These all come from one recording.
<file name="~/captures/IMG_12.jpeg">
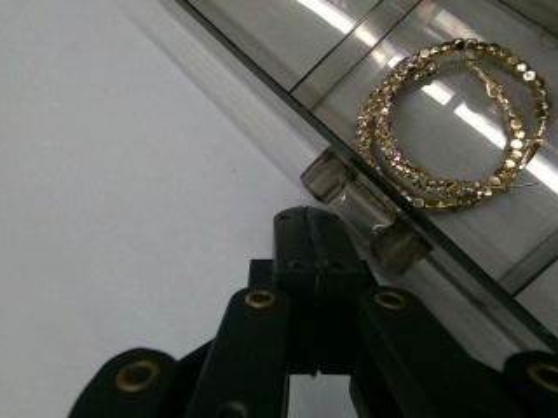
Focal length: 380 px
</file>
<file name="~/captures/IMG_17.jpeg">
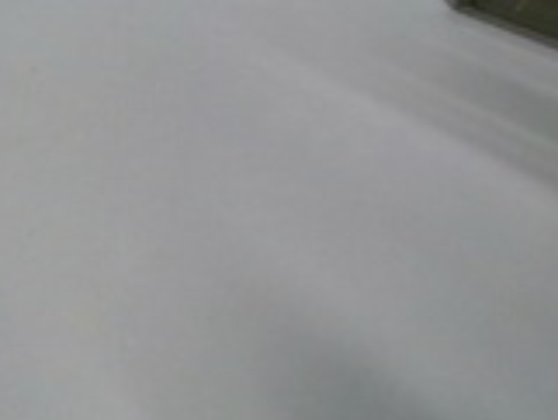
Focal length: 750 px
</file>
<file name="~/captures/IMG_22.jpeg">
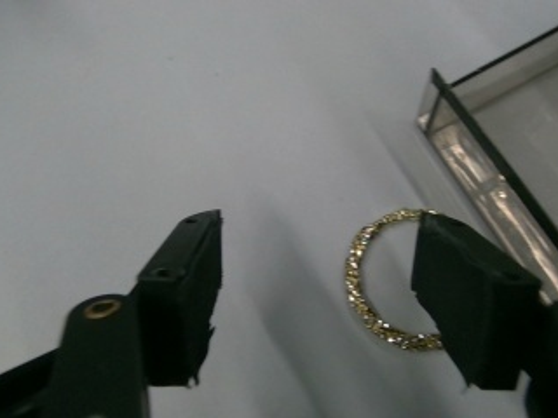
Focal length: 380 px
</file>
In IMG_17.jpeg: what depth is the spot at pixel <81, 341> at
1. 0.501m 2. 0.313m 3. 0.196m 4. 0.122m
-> 3
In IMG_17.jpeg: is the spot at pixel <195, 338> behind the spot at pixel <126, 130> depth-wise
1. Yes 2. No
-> 2
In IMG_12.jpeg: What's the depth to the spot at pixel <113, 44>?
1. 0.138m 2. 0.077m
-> 1
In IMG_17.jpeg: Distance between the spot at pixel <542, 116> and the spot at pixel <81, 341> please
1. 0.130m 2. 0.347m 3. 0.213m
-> 1
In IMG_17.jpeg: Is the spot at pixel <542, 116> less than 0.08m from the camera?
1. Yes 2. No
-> 2
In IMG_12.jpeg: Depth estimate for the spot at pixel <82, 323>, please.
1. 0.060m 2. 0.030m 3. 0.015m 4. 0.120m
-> 4
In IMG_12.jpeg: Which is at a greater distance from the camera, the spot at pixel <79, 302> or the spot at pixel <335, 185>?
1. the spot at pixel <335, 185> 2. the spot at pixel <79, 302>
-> 2
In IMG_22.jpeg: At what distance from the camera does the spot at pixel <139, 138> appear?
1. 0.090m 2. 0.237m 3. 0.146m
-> 3
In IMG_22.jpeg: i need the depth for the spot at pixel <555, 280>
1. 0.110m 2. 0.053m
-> 1
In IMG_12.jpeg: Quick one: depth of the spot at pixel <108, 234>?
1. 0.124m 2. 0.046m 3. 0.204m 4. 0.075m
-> 1
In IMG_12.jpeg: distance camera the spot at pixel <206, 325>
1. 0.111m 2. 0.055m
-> 1
